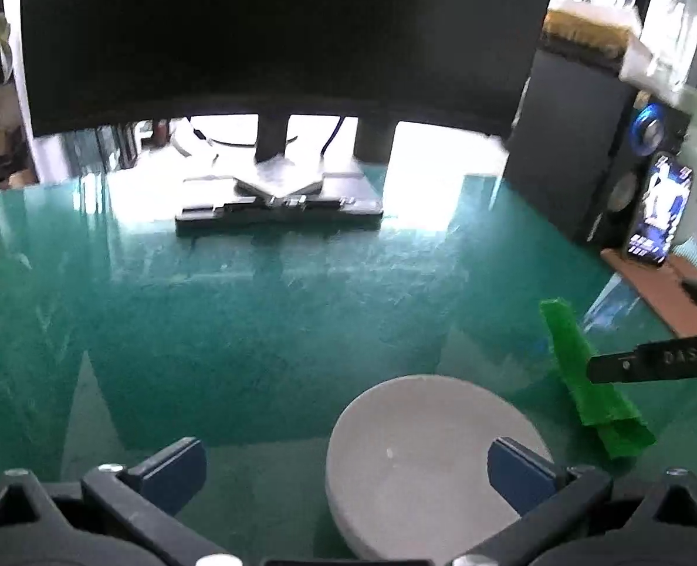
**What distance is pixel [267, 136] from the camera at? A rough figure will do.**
I'd say 50cm.

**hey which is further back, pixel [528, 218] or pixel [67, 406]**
Pixel [528, 218] is the farther one.

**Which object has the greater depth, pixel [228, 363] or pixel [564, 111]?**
Pixel [564, 111] sits farther back.

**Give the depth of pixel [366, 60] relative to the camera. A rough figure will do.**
Roughly 40cm from the viewpoint.

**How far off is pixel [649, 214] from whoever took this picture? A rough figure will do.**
Approximately 47cm.

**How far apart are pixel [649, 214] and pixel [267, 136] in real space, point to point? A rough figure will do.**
50cm

